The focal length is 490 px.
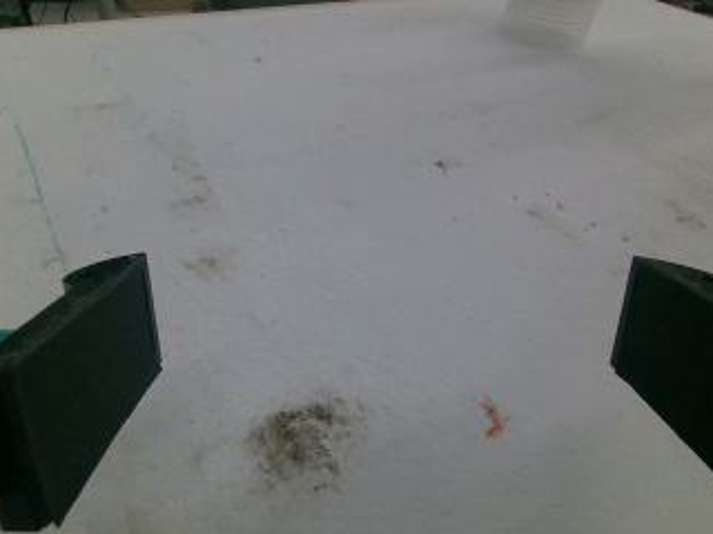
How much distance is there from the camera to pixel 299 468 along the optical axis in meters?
0.122

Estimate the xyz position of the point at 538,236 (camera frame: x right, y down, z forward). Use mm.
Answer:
(77, -13, 208)

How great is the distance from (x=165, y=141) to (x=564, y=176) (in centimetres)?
19.9

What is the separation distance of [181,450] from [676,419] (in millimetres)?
109

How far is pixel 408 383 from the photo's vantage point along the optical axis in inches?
5.73

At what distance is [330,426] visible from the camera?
5.21 inches

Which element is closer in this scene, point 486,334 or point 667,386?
point 667,386

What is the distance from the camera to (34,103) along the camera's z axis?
24.3cm

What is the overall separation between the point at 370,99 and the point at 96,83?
0.516 ft

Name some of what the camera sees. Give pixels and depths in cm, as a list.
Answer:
- small orange scrap [493, 419]: 14.0 cm

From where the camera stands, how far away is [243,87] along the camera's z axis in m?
0.284

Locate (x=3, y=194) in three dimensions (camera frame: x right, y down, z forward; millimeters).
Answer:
(-141, -29, 187)

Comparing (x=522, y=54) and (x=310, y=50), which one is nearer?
(x=310, y=50)

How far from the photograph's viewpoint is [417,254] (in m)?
0.190

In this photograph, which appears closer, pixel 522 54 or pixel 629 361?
pixel 629 361

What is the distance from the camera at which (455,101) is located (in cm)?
30.4

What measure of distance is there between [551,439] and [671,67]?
0.397 m

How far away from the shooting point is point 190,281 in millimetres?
165
